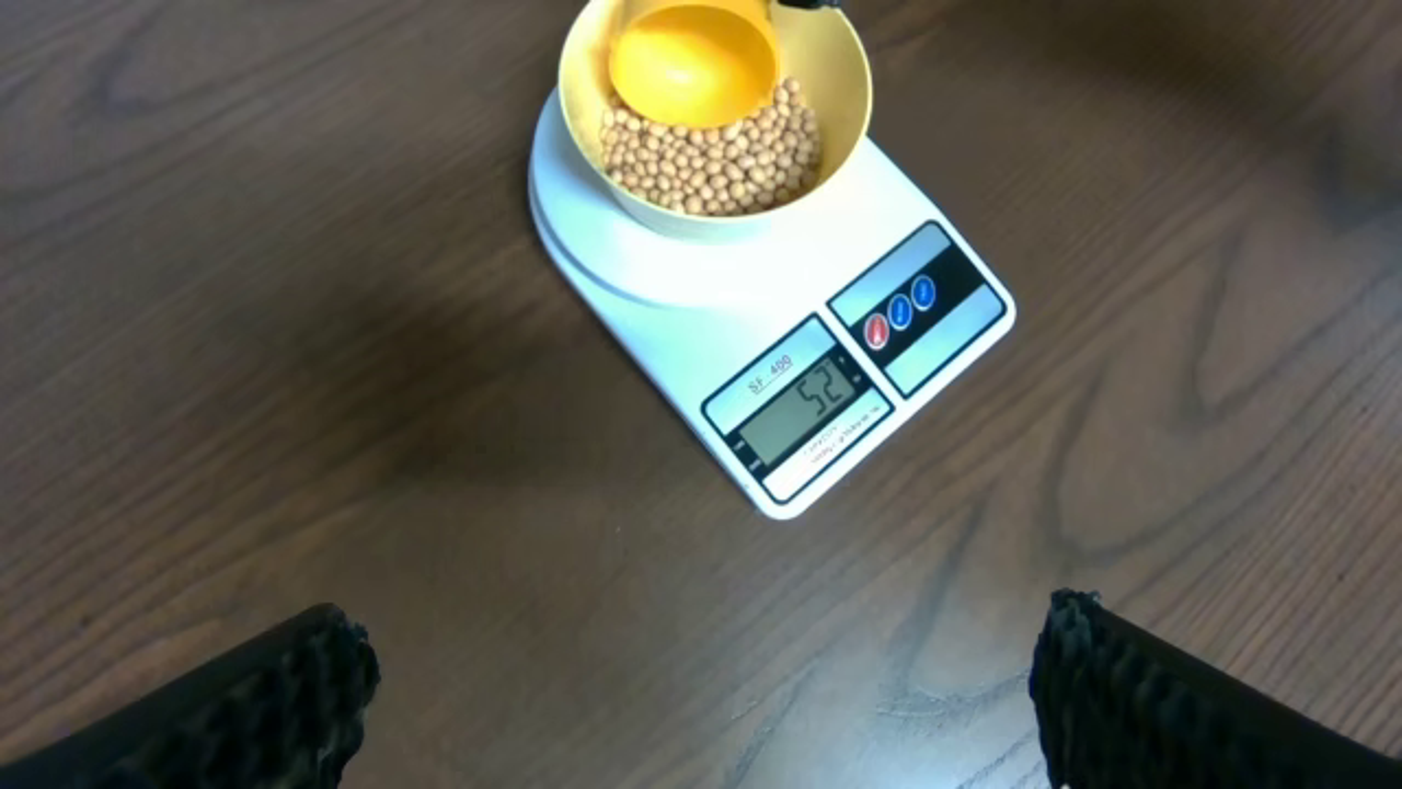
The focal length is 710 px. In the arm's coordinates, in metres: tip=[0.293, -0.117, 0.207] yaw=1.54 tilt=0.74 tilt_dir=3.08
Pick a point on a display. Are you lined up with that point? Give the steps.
Display: at (809, 395)
Where the gripper would land, going straight down: (689, 617)
Offset right in the picture ≈ 0.050 m
Offset up in the picture ≈ 0.092 m
Picture right, in the arm's axes = (cos(yaw), sin(yaw)) = (cos(1.54), sin(1.54)) = (0.031, 1.000)
Picture up, in the arm's axes = (-sin(yaw), cos(yaw)) = (-1.000, 0.031)
Move = offset right × picture right + offset up × picture up = 0.050 × (0.031, 1.000) + 0.092 × (-1.000, 0.031) = (-0.090, 0.053) m
Goal = tip + move = (0.293, -0.117) + (-0.090, 0.053) = (0.203, -0.064) m
Distance to move = √((-0.090)² + 0.053²) = 0.104 m
Lined up (within 0.02 m)? 0.104 ≥ 0.02, so no
